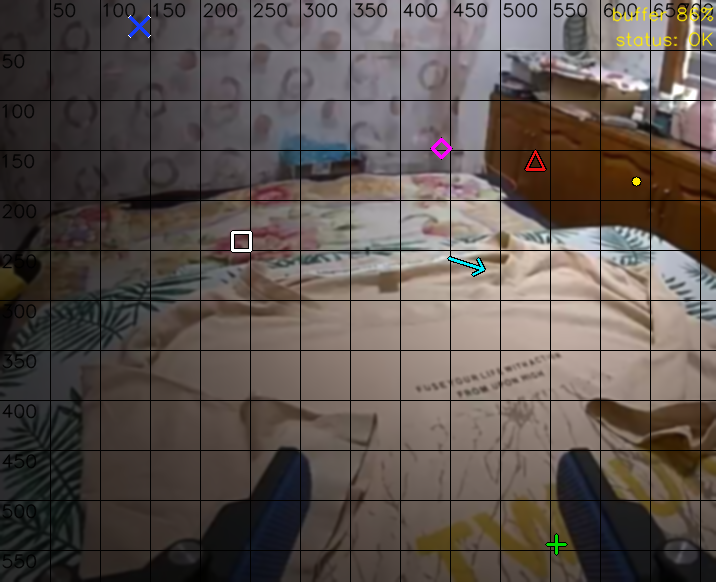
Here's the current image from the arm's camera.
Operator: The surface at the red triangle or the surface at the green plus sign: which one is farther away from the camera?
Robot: surface at the red triangle
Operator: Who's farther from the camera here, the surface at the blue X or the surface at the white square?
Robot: surface at the blue X
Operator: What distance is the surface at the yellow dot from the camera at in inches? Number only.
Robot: 55.9
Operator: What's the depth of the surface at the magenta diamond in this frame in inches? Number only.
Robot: 87.6
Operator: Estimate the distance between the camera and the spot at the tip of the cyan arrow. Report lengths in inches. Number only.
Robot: 15.8
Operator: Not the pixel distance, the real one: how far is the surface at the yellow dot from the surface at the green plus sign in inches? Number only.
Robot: 62.7
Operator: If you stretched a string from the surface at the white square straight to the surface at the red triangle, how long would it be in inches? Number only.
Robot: 56.1
